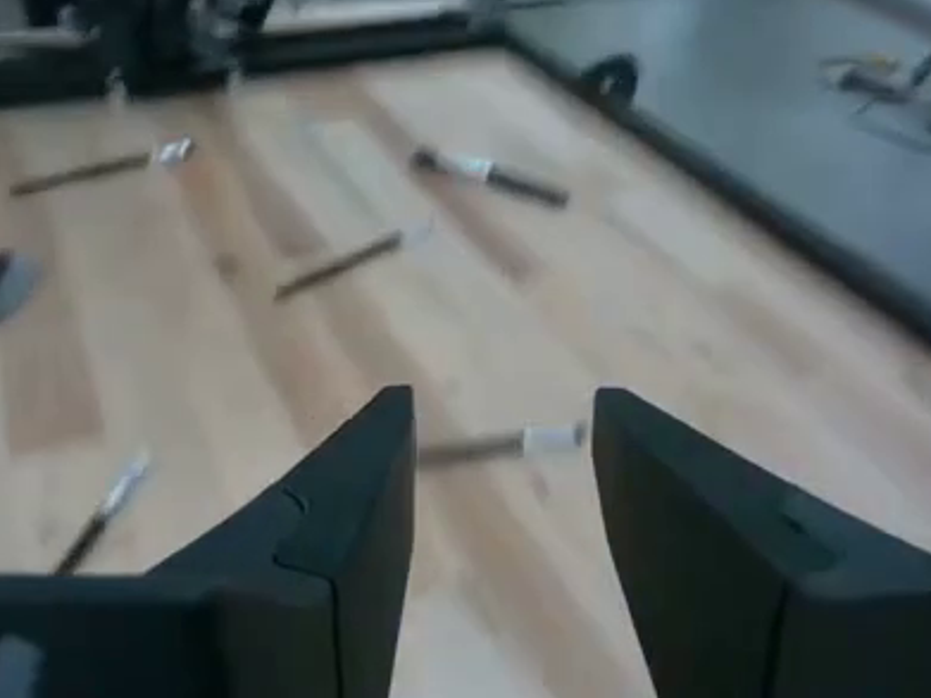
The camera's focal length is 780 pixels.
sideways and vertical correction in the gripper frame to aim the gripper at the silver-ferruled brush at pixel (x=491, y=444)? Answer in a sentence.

It's 2.1 cm to the right and 17.4 cm down.

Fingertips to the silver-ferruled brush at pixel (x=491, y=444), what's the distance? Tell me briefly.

About 31.9 cm.

